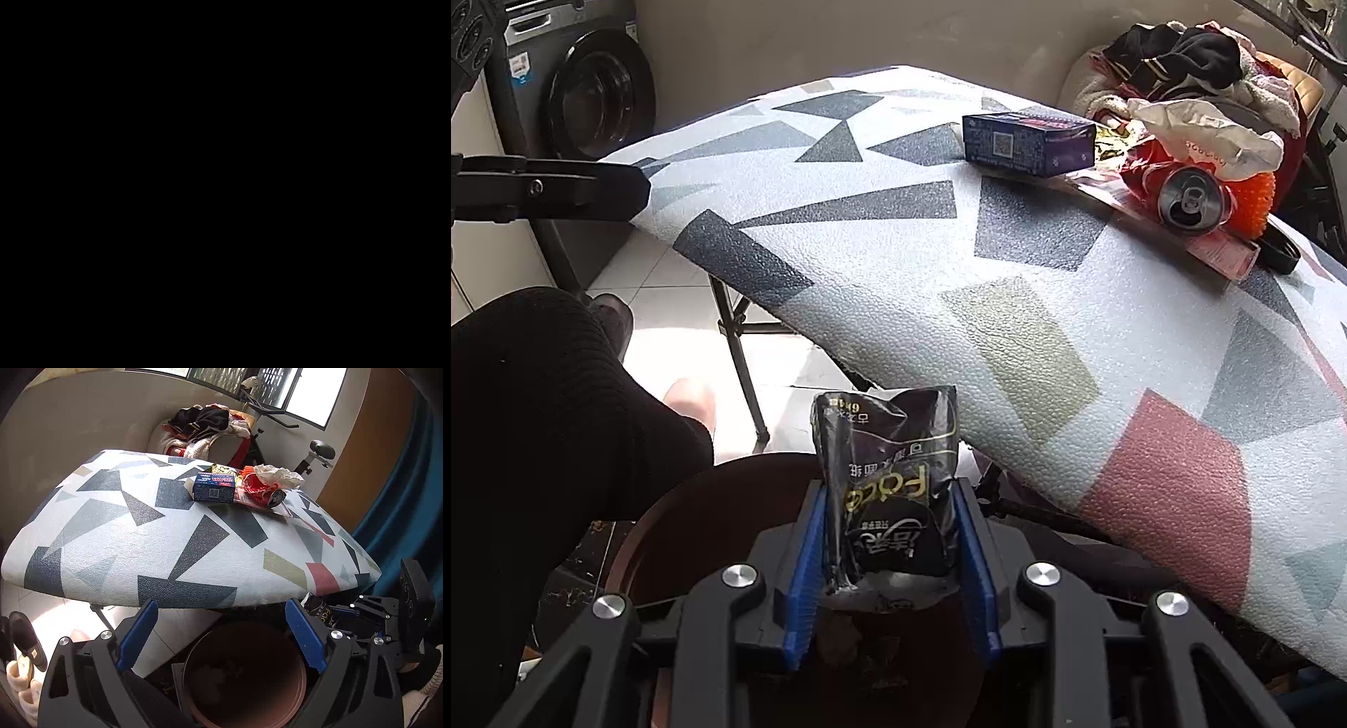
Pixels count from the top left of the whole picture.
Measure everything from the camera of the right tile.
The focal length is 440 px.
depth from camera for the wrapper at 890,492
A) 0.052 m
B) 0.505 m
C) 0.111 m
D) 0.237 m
C)
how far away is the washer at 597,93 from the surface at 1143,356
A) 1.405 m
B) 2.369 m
A)
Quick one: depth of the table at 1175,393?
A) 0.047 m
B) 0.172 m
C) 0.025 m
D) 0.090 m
B)
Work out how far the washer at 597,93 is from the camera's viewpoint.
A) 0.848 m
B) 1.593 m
A)
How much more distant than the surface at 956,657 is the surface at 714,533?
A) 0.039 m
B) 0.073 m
B)
